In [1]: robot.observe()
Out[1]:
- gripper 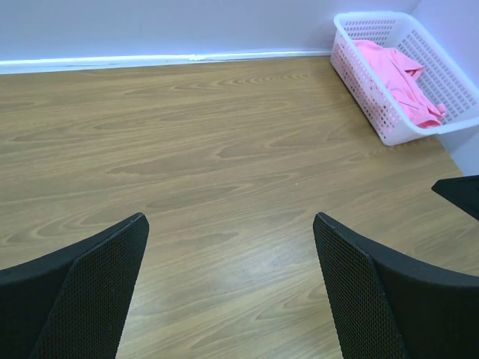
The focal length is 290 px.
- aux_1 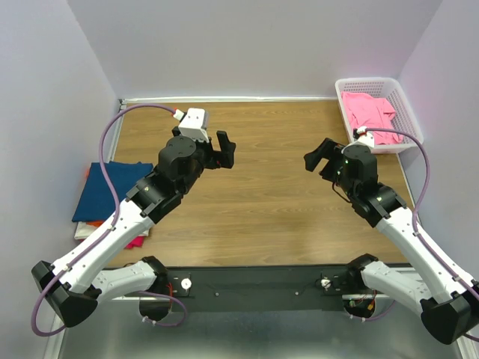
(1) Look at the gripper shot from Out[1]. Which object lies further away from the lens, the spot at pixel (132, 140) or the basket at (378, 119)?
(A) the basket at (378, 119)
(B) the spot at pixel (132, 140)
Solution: A
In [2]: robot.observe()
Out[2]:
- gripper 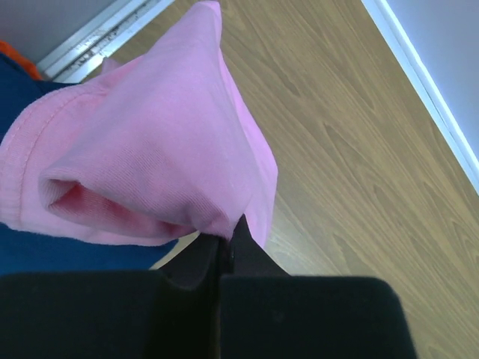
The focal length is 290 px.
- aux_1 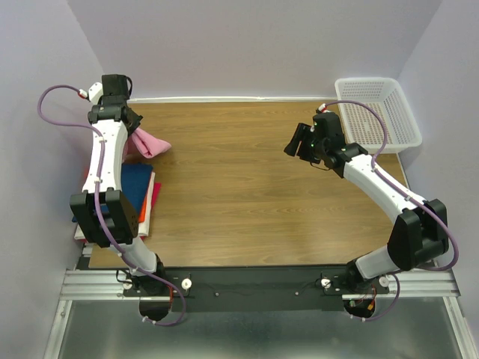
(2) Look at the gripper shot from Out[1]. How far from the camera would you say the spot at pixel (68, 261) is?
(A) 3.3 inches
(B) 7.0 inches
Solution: A
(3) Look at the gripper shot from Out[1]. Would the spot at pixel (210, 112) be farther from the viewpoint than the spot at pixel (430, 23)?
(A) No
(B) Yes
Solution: A
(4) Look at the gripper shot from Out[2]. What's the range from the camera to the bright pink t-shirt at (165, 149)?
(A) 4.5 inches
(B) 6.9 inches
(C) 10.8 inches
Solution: A
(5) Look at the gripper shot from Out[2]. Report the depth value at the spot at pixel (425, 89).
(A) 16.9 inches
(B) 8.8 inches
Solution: A
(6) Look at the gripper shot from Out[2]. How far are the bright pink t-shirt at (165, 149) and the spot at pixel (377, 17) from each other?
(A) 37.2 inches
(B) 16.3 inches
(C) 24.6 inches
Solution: B
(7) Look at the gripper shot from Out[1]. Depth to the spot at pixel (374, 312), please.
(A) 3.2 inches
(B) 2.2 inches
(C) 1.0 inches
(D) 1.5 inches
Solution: A
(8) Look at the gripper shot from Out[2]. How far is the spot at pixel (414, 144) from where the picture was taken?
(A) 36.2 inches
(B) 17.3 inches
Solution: B
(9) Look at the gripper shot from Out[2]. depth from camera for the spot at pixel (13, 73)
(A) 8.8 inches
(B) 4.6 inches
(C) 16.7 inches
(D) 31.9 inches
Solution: A
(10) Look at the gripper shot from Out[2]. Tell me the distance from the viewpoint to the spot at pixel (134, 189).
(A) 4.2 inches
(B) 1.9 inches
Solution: A
